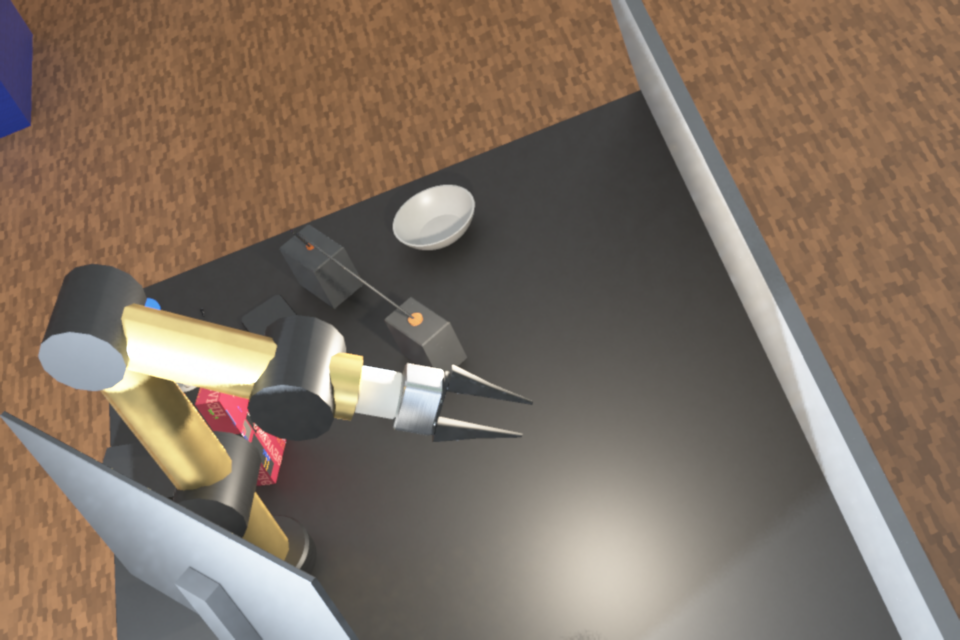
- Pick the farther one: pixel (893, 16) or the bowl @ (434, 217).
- pixel (893, 16)
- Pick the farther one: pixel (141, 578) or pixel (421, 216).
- pixel (421, 216)
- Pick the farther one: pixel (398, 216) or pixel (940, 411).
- pixel (940, 411)
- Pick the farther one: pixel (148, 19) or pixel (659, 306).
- pixel (148, 19)
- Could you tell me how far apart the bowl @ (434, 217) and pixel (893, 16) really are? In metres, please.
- 1.9 m
